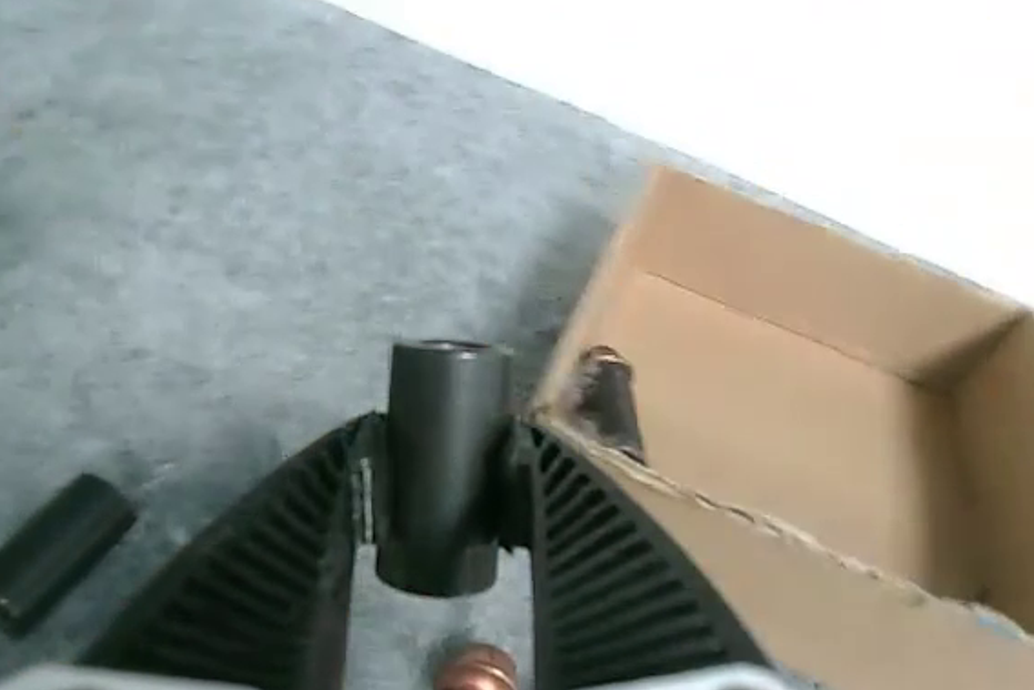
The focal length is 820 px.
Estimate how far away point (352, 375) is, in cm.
26.4
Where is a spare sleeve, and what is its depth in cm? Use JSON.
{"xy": [48, 554], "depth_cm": 18.7}
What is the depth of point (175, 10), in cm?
42.1
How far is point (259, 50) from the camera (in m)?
0.416
